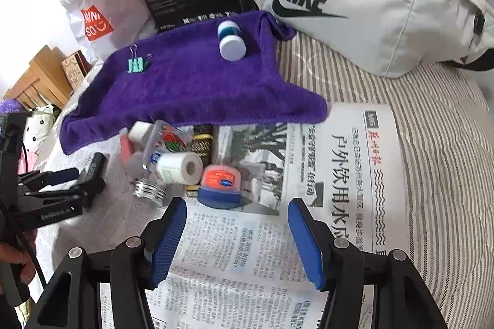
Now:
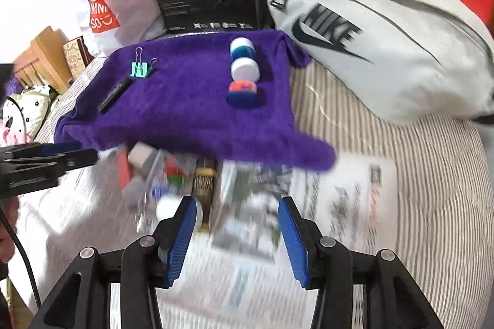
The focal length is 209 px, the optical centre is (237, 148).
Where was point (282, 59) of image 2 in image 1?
[265, 31]
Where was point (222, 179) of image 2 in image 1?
[219, 141]
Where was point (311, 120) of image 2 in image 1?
[301, 80]
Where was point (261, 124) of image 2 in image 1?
[252, 89]
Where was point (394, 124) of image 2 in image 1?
[385, 77]
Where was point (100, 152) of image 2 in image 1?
[103, 142]
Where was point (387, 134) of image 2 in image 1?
[379, 85]
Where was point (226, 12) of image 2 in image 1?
[211, 4]
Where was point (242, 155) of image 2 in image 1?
[236, 119]
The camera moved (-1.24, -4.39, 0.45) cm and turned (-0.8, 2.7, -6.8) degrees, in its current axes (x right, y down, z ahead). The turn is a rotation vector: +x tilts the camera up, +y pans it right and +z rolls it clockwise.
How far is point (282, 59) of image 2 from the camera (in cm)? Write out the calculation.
Same point in image 1: (265, 31)
Lens distortion: too large to triangulate
Depth by eye ≈ 25.5 cm
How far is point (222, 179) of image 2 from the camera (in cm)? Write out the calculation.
Same point in image 1: (219, 141)
Lens distortion: small
With the camera's turn undone = (219, 141) rotated by (0.8, -2.7, 6.8) degrees = (210, 135)
Parallax in y = 135 - 179 = -44 px
Pixels from centre = 135 - 148 = -13 px
Depth = (focal length · move down - pixels from centre · move ahead) / parallax = (209 · (-4.39) - (-13) · 0.45) / (-44) = (-917.51 - (-5.85)) / (-44) = -911.66 / (-44) = 20.7 cm
